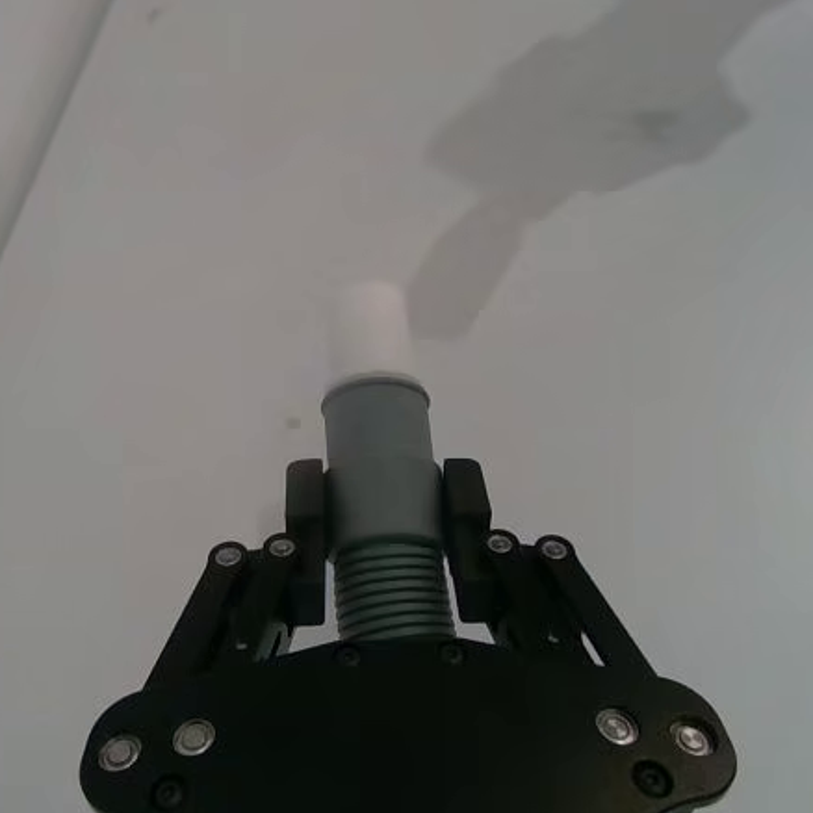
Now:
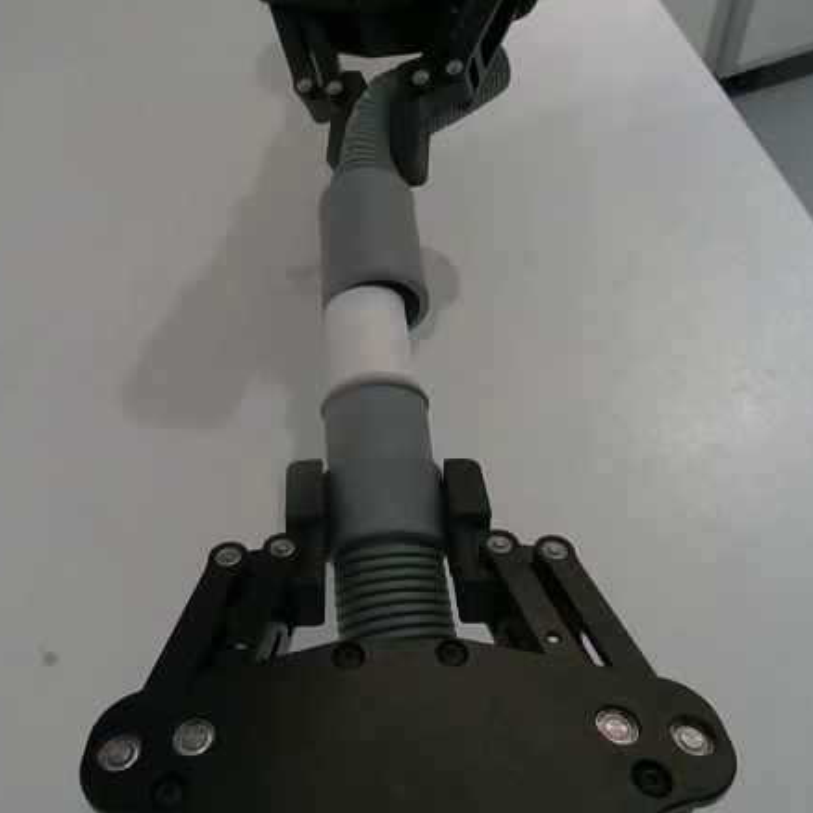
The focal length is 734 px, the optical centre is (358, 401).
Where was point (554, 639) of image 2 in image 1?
on the gripper
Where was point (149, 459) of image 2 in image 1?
[441, 274]
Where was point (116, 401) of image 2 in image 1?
[419, 211]
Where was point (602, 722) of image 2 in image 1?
on the gripper
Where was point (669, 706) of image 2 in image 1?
on the gripper
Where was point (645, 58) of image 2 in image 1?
out of view
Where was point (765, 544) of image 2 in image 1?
out of view
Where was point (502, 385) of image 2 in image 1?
out of view
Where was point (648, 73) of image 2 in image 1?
out of view
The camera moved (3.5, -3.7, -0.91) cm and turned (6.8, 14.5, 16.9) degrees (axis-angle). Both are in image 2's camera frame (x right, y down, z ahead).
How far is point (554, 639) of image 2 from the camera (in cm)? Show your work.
Match in image 1: it moves with the camera, so can't triangulate
Depth by eye: about 13.6 cm
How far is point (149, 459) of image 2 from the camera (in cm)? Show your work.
Match in image 1: (441, 274)
Lens distortion: small
Corrected for the turn = (441, 274) rotated by (-6.8, -14.5, -16.9) degrees = (229, 370)
Disparity in y = 370 - 459 = -89 px
Pixels from centre = 370 - 401 = -31 px
Depth = (focal length * move down - pixels from centre * move ahead) / disparity = (734 * (-3.7) - (-31) * (-0.91)) / (-89) = (-2715.8 - 28.21) / (-89) = -2744.01 / (-89) = 30.8 cm
